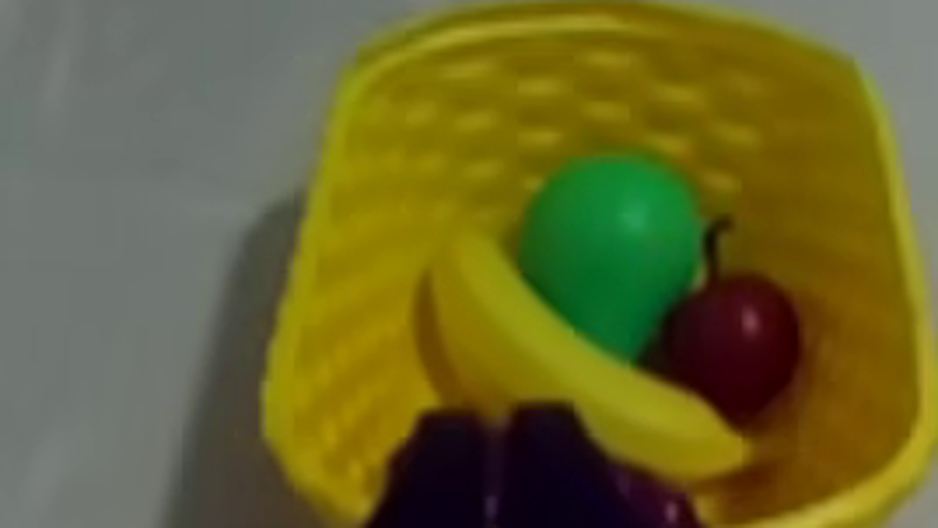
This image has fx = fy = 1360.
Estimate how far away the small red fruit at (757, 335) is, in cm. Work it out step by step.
Physical span: about 4.5 cm
Edge pixels: (686, 300), (799, 356)
Apparent span = sqrt((799 - 686)^2 + (356 - 300)^2) = 126 px
Distance = focal length * physical span / apparent span = 1360 * 4.5 / 126 = 48.6 cm
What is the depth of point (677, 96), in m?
0.512
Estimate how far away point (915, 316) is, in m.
0.370
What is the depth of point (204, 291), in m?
0.538
